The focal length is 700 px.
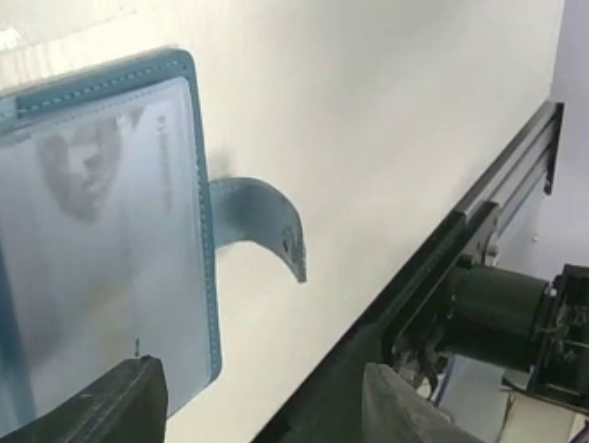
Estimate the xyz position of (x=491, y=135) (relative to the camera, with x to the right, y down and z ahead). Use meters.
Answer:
(0.135, -0.058, 0.491)

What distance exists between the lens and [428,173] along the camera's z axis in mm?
390

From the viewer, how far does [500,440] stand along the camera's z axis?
2.801ft

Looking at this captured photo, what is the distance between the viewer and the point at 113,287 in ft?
0.56

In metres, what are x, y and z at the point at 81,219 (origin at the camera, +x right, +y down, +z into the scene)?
(-0.048, 0.000, 0.156)

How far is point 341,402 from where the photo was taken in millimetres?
344

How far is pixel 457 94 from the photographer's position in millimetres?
404

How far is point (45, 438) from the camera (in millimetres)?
93

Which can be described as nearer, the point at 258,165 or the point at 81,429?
the point at 81,429

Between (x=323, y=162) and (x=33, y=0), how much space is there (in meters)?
0.14

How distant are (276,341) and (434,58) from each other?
0.17 metres

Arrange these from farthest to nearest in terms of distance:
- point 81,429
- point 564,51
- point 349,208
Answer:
point 564,51 > point 349,208 > point 81,429

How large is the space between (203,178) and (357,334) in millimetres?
177

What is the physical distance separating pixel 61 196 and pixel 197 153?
0.05 meters

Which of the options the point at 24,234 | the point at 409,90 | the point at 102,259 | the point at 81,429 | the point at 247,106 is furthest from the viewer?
the point at 409,90

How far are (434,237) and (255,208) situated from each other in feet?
0.84

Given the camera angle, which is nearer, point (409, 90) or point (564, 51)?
point (409, 90)

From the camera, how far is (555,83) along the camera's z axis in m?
0.68

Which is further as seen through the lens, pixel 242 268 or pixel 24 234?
pixel 242 268

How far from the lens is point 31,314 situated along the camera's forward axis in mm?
149

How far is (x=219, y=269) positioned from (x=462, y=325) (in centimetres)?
25.5

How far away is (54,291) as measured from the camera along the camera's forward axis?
0.503ft

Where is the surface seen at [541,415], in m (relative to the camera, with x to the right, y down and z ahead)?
(0.306, 0.239, 0.850)
